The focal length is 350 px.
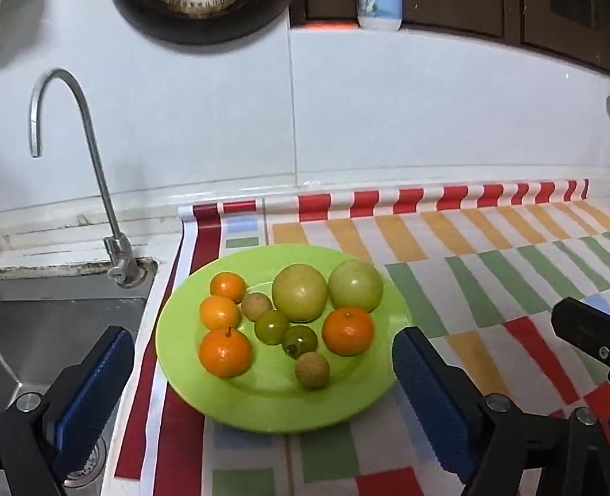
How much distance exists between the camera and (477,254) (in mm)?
404

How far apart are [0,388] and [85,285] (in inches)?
6.93

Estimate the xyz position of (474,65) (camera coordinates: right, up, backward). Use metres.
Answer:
(0.244, 0.247, -0.405)

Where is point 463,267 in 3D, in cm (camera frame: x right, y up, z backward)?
(18.6, -2.4, -38.2)

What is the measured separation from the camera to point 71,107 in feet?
1.152

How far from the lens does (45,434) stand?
5.5 centimetres

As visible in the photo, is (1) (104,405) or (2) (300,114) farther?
(2) (300,114)

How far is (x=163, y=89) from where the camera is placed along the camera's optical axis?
14.49 inches

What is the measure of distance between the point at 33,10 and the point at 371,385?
55.1 cm

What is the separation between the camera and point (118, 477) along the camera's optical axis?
0.182 m

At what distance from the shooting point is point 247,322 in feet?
1.020

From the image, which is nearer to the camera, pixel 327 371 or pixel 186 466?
pixel 186 466

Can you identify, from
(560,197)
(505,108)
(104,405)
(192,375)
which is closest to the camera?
(104,405)

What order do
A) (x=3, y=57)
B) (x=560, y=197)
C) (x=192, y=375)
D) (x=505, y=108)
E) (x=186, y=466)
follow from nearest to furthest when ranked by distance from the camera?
(x=186, y=466), (x=192, y=375), (x=3, y=57), (x=505, y=108), (x=560, y=197)

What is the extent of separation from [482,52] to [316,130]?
0.271 metres

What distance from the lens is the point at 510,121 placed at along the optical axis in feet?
1.504

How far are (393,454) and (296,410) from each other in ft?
0.250

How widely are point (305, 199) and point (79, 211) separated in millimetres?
318

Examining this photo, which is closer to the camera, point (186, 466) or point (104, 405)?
point (104, 405)

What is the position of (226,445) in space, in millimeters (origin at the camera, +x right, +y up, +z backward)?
(-51, -137, -212)

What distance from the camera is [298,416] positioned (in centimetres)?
22.2

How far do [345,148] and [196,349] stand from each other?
31.1 centimetres

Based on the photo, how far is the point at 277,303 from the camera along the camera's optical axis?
0.984 feet
